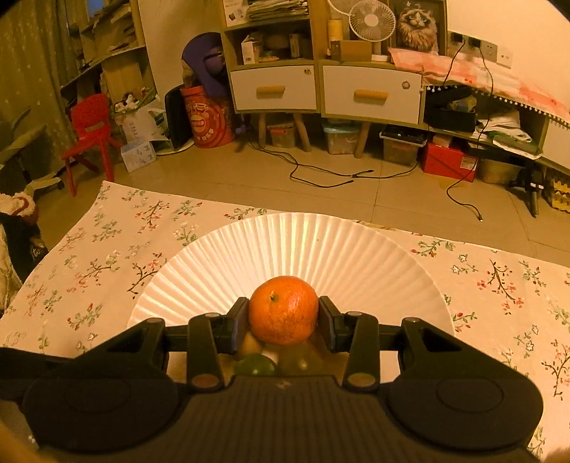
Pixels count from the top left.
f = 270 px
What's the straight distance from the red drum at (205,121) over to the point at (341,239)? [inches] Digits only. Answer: 48.5
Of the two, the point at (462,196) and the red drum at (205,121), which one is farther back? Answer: red drum at (205,121)
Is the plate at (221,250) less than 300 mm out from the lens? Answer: yes
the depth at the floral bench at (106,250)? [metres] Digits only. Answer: 0.278
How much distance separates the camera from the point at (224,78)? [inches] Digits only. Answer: 41.0
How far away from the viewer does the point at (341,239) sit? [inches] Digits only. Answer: 7.9
